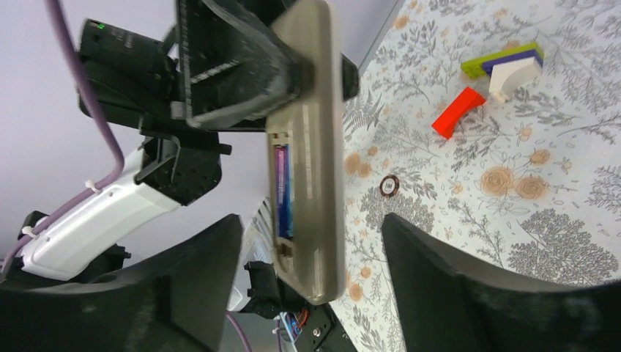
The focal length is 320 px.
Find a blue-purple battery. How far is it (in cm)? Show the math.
Location: (283, 221)
Edge pixels: (283, 146), (283, 237)
Size in pixels = 237 - 146 = 91 px
Actual size ≈ 4.3 cm
Distance = focal length · actual size / size in pixels = 320 · 4.3 / 91 = 15.1 cm
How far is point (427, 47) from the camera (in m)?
0.56
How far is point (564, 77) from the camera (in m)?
0.38
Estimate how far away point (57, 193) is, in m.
0.64
